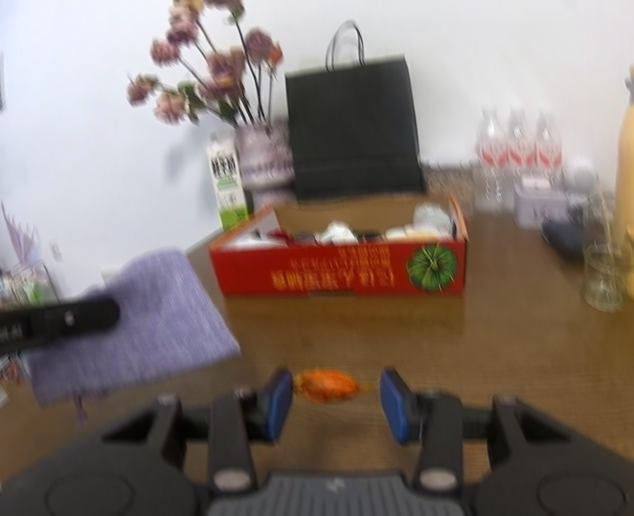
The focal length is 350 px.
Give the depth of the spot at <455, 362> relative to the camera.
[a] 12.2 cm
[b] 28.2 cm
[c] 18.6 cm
[b] 28.2 cm
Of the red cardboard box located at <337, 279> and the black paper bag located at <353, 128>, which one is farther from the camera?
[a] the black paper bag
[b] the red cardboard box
[a] the black paper bag
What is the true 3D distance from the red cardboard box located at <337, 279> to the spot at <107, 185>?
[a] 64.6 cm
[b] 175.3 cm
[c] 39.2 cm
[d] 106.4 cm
[d] 106.4 cm
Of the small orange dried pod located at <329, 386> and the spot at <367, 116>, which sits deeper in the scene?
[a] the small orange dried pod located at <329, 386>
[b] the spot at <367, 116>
[b] the spot at <367, 116>
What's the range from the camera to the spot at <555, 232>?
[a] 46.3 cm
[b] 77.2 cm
[a] 46.3 cm
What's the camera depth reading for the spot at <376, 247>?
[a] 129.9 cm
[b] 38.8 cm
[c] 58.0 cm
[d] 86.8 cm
[b] 38.8 cm
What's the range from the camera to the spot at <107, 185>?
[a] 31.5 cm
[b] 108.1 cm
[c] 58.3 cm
[b] 108.1 cm
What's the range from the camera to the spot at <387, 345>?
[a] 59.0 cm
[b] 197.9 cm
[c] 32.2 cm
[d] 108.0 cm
[c] 32.2 cm
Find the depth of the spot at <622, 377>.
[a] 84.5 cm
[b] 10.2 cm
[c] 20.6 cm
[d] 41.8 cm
[c] 20.6 cm
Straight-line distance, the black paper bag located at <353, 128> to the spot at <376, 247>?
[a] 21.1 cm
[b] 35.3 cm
[b] 35.3 cm
